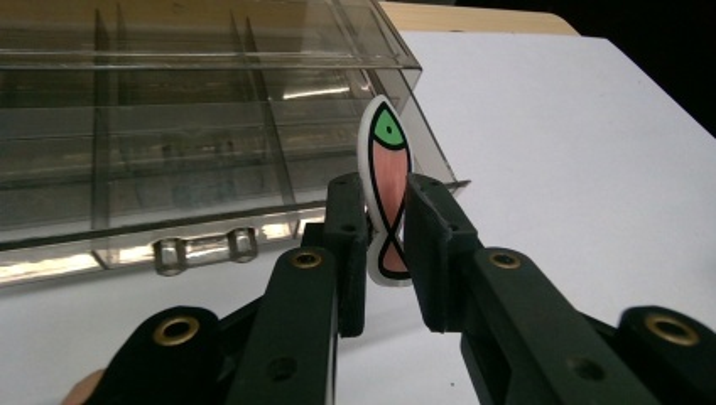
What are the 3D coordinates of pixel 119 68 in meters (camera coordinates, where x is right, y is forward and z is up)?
(-0.098, 0.149, 0.055)

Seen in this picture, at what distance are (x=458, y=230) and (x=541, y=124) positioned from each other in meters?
0.345

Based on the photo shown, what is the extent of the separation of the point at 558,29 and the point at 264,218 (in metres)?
0.605

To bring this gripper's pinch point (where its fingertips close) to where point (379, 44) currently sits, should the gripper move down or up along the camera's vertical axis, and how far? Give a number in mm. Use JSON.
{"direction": "up", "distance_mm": 97}

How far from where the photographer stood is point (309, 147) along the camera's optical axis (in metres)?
0.225

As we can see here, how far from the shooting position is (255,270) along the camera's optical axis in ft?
0.706

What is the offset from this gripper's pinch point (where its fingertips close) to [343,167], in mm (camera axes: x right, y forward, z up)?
(-19, 130, 29)

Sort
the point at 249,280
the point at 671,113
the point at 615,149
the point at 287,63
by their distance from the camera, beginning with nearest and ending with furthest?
the point at 287,63
the point at 249,280
the point at 615,149
the point at 671,113

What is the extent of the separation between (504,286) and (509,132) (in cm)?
31.6

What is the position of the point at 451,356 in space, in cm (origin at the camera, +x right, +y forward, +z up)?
(5.6, 21.4, -9.1)

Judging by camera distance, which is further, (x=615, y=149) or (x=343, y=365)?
(x=615, y=149)

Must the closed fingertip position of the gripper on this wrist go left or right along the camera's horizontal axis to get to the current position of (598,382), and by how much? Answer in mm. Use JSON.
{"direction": "right", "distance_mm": 21}

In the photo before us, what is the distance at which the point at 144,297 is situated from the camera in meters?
0.193

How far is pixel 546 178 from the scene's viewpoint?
324mm

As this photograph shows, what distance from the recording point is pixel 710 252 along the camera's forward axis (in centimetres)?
32.8

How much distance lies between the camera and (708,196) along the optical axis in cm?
37.9

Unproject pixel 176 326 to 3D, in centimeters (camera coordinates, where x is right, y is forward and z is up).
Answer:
(-3.0, 6.2, -2.1)

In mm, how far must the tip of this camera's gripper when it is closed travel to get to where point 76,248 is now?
103

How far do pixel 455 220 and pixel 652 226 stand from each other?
34.4 centimetres

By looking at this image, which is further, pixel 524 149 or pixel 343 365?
pixel 524 149

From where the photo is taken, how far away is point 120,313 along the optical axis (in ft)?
0.612

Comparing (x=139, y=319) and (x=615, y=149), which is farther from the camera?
(x=615, y=149)

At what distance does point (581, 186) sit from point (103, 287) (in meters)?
0.372

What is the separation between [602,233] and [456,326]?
0.933ft

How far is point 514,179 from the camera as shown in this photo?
0.311 metres

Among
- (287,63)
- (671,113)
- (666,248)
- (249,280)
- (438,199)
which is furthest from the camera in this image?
(671,113)

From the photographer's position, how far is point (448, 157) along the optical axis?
0.999 ft
